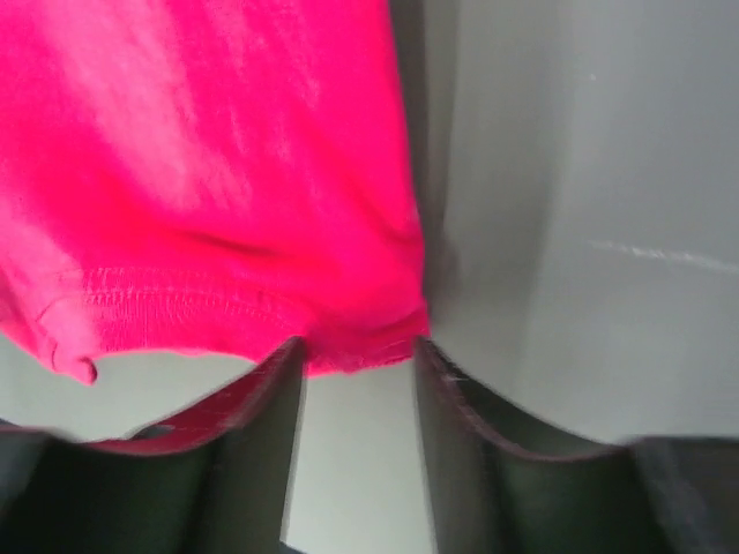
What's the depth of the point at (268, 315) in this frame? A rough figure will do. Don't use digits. one hundred forty-six millimetres
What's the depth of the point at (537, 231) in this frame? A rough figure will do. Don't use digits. one hundred forty-one millimetres
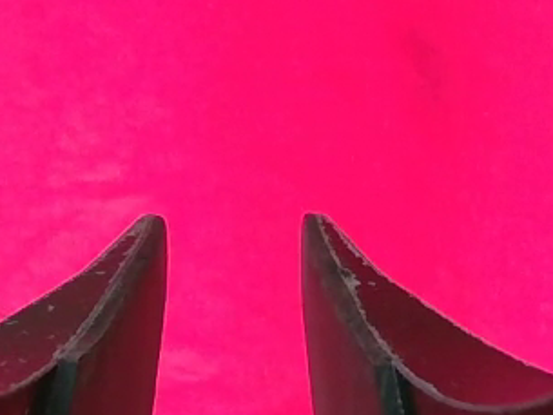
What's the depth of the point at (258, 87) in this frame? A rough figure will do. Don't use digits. two hundred sixty-three millimetres
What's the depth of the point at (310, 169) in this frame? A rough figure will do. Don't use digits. two hundred sixty-three millimetres
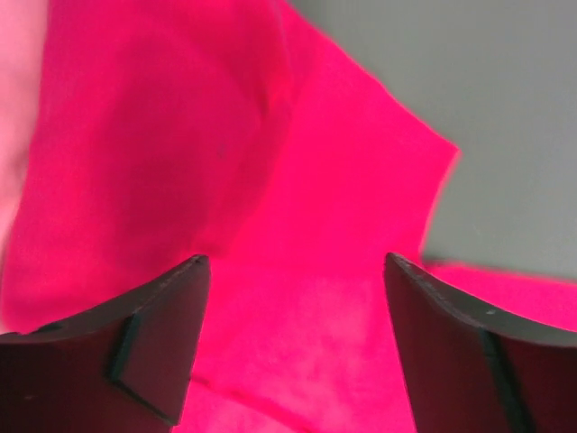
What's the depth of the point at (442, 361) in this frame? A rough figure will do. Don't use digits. eighty-eight millimetres
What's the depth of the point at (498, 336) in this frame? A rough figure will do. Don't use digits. sixty-five millimetres
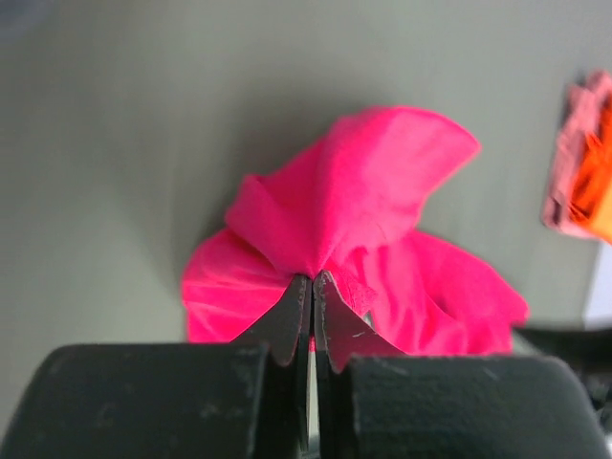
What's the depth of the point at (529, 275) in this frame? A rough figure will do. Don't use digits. five hundred fifty-three millimetres
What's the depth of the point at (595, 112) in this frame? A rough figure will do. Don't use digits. five hundred sixteen millimetres
